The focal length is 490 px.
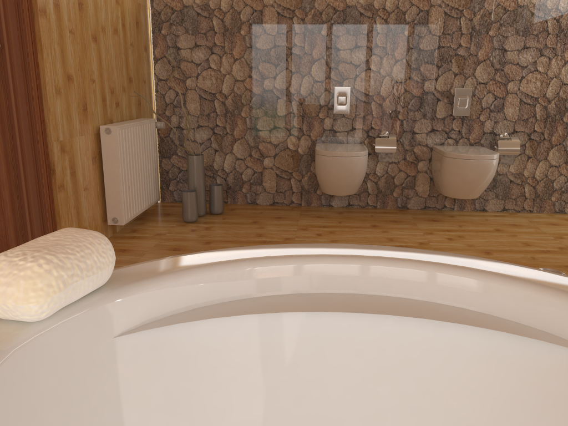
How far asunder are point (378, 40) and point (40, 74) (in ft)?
7.53

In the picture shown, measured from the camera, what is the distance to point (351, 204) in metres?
3.89

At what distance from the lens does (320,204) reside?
3908mm

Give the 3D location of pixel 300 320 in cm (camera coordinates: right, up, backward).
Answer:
(3, -16, -74)

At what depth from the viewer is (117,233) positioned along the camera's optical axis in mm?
3175

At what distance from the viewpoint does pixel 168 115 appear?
3.83m

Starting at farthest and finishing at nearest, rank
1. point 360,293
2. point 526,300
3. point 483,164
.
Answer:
point 483,164
point 360,293
point 526,300

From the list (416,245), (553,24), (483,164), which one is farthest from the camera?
(553,24)

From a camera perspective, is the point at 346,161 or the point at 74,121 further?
the point at 346,161

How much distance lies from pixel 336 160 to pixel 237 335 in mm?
2676

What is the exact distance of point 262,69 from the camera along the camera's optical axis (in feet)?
12.1

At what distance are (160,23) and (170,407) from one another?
3.51 metres

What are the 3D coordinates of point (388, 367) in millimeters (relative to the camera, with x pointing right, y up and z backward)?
(157, -233, -741)

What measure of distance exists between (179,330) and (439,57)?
11.2 feet

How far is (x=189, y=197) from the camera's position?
3385mm

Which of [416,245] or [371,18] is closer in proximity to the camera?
[416,245]

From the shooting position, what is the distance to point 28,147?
2351mm

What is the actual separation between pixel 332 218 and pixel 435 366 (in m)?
2.90

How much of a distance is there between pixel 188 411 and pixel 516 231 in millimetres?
3136

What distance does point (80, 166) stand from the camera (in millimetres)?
2695

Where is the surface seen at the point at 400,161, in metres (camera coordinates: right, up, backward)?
(0.89, 0.39, -3.77)

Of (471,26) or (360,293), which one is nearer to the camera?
(360,293)

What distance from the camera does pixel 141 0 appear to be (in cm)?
352
